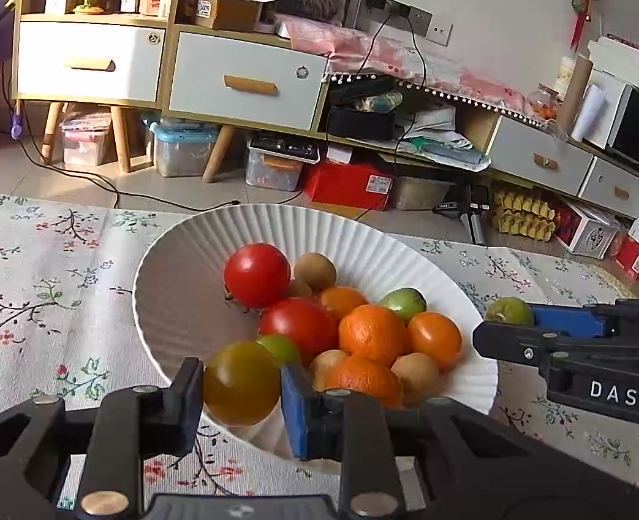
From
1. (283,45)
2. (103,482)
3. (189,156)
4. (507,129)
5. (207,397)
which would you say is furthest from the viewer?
(507,129)

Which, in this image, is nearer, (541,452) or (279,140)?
(541,452)

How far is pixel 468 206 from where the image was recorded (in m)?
1.312

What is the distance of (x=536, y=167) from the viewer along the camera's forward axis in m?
1.339

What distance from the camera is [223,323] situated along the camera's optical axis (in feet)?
0.814

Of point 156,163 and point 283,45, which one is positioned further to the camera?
point 156,163

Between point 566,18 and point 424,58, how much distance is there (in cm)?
76.7

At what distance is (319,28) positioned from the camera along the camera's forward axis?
1048mm

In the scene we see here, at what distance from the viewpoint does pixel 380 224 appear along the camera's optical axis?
125.1cm

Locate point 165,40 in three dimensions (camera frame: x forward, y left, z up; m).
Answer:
(0.915, 0.333, 0.505)

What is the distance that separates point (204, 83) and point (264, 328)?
35.98 inches

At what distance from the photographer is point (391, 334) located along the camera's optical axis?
9.35 inches

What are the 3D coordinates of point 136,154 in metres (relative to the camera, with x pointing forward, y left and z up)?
(1.158, 0.495, 0.293)

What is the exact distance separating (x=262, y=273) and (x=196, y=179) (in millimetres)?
1002

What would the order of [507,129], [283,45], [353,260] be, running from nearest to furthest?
1. [353,260]
2. [283,45]
3. [507,129]

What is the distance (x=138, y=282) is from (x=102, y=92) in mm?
935

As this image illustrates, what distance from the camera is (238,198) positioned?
3.757ft

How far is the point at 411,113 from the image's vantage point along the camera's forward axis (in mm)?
1254

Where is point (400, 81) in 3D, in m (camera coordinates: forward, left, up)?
(1.113, -0.224, 0.458)

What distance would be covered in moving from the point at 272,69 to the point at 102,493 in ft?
3.531

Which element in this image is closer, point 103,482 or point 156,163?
point 103,482

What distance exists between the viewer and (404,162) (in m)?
1.229

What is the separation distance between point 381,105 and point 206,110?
434mm
